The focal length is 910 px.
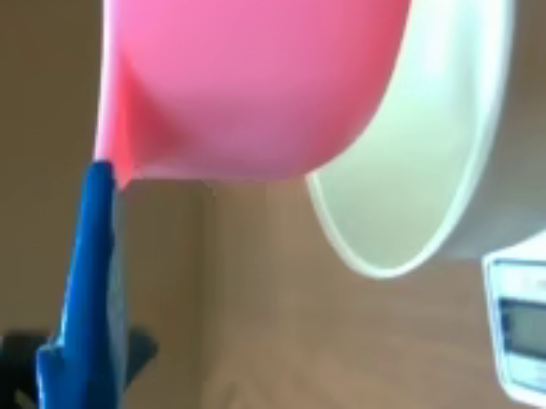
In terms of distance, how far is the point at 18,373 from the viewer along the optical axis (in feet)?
1.414

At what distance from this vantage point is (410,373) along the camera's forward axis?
22.15 inches

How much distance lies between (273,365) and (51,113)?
0.426m

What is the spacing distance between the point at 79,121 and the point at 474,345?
26.82 inches

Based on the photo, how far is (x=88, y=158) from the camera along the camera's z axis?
106.6 centimetres

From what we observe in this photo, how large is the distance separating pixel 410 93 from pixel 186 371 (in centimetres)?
75.8

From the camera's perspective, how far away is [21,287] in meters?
1.048

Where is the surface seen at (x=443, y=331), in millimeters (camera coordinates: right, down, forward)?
(88, 69, 520)

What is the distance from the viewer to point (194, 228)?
3.629 feet

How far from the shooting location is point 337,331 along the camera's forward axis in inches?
26.47

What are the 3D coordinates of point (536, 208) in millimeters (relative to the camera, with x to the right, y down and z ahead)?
(77, 1, 300)

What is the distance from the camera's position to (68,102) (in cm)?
105.8

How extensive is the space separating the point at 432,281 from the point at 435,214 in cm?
16.0

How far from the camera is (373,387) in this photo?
2.011 ft

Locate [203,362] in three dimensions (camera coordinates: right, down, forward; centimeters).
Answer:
(-8.9, 19.2, 111.3)

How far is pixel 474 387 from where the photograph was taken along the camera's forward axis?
491 mm
